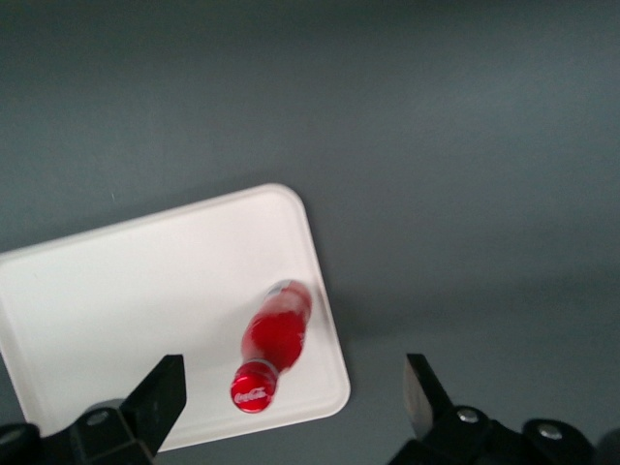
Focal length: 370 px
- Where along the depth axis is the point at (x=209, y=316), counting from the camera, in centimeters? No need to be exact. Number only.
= 36
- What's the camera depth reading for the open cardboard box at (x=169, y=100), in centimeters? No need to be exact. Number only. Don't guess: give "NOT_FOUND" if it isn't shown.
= NOT_FOUND
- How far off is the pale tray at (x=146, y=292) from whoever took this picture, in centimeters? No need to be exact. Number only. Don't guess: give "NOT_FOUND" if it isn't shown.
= 35
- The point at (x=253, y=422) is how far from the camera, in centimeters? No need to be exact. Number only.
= 37
